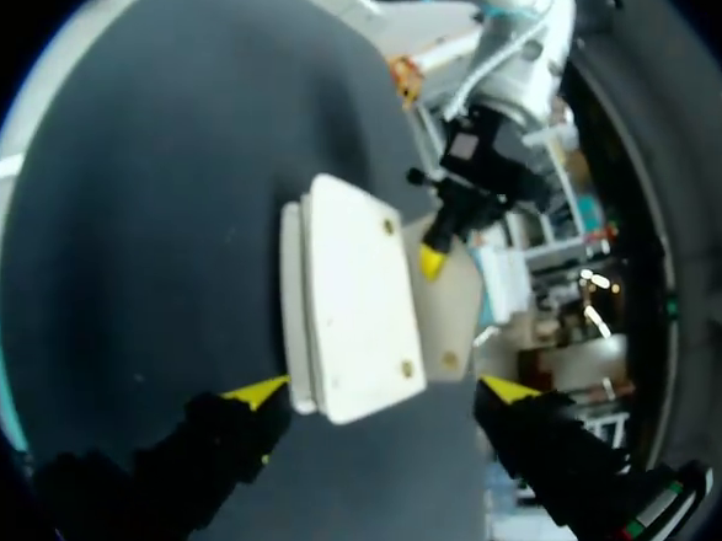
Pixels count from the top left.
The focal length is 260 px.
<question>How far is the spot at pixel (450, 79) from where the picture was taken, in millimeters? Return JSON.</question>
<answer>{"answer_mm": 2548}</answer>
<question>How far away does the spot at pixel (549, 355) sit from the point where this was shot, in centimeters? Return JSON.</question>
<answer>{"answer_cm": 293.5}</answer>
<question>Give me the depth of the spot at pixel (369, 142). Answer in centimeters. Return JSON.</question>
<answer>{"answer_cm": 40.5}</answer>
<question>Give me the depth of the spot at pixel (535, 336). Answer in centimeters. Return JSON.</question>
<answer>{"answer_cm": 320.2}</answer>
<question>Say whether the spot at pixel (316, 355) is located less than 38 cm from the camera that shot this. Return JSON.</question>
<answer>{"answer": true}</answer>
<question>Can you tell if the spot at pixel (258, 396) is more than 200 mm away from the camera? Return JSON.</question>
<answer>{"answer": false}</answer>
